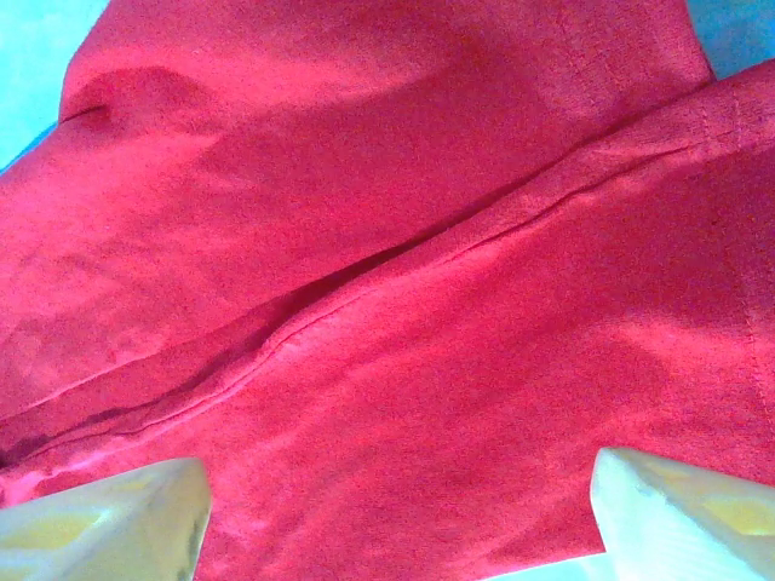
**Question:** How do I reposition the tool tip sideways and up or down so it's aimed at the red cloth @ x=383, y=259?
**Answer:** 4mm left and 17mm up

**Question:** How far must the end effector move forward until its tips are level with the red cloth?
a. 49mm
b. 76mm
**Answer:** b

